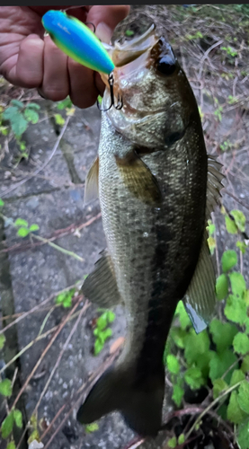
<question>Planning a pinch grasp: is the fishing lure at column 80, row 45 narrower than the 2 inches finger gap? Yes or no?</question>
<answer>Yes.</answer>
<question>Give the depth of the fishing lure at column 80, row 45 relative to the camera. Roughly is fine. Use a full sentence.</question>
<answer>From where the picture was taken, the fishing lure at column 80, row 45 is about 11 inches away.</answer>
